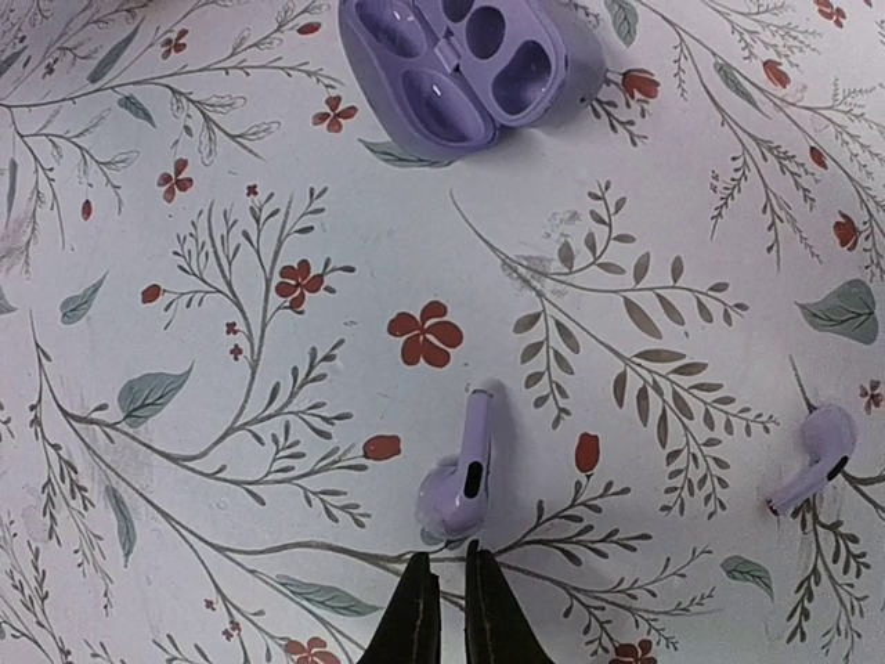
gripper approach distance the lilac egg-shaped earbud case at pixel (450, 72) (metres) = 0.062
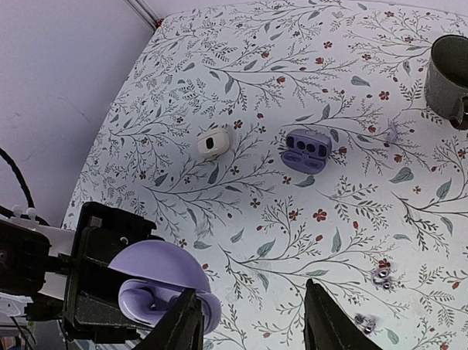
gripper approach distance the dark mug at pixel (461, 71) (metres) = 0.234
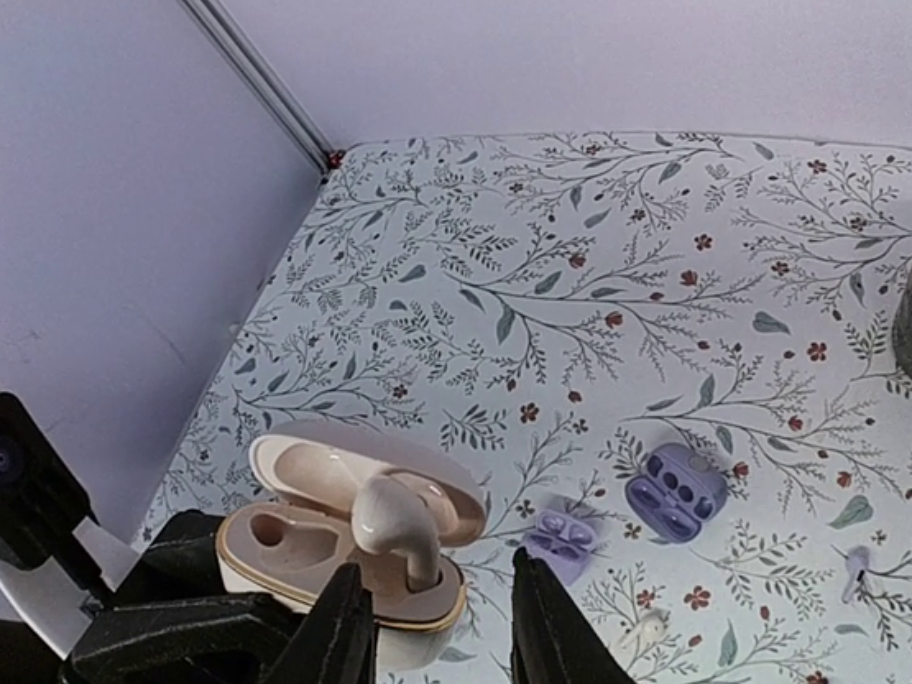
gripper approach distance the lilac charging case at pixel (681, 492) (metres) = 0.182
